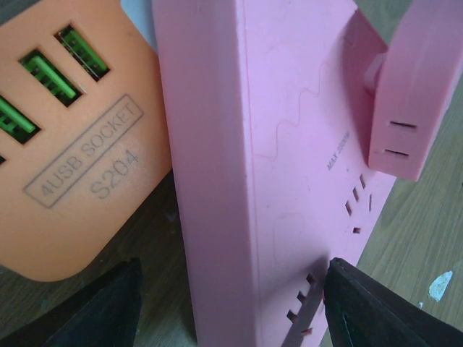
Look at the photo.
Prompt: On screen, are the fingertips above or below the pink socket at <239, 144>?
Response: below

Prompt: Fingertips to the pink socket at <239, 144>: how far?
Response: 2.1 in

